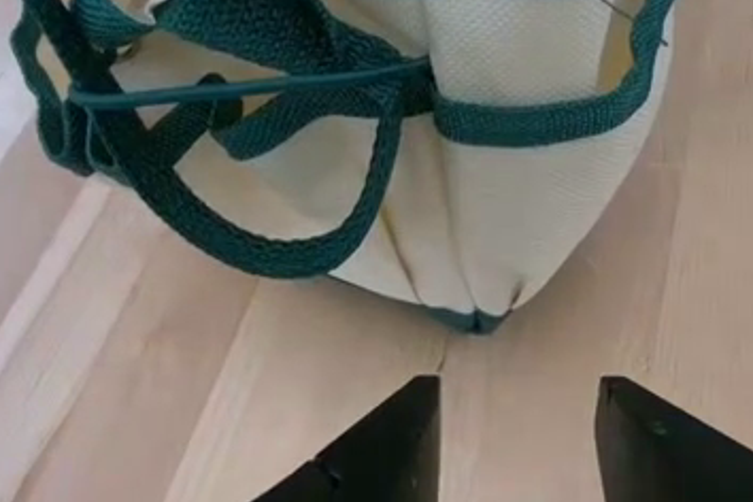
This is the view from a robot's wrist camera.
my fingertips and the bag at 383,109: how far apart?
A: 64 mm
B: 45 mm
=> A: 64 mm
